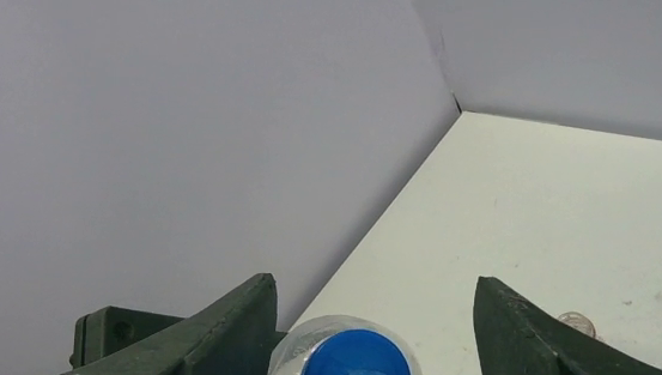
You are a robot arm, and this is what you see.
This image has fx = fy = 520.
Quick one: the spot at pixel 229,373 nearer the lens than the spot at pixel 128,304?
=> yes
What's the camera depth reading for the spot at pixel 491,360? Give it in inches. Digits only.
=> 4.5
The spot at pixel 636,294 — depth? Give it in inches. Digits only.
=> 23.8
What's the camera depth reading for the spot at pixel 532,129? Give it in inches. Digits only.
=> 35.3
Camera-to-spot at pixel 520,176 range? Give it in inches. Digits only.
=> 33.0
